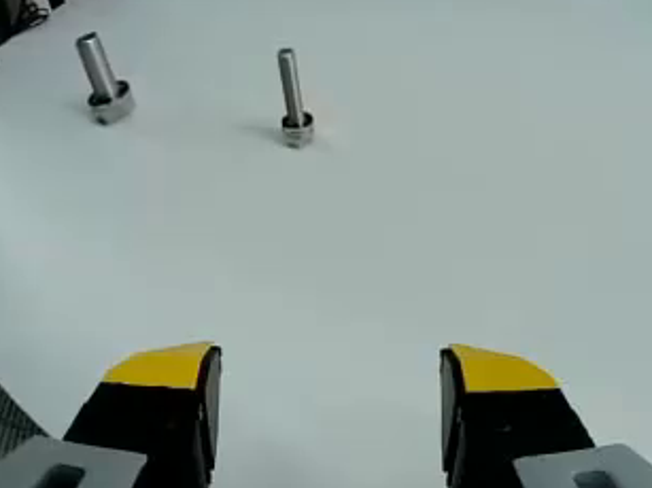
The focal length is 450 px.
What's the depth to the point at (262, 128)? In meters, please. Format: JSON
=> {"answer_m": 0.28}
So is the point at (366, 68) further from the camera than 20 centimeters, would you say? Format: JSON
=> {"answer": true}
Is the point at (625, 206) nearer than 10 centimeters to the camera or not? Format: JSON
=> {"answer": false}
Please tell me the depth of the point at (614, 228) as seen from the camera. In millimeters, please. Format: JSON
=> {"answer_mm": 204}
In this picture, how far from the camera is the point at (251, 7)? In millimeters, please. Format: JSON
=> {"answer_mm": 413}
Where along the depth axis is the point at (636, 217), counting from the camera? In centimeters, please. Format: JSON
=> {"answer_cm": 21}
